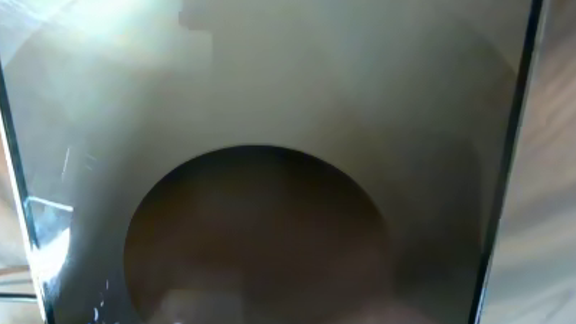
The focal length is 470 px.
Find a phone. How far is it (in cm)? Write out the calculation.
Location: (261, 94)
Edge pixels: (18, 201), (501, 201)
Apparent size = 501 - 18 = 483 px
Actual size ~ 7.9 cm
Distance = focal length * actual size / apparent size = 470 * 7.9 / 483 = 7.7 cm
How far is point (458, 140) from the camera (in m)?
0.07
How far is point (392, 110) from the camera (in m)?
0.07
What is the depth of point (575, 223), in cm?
32.3
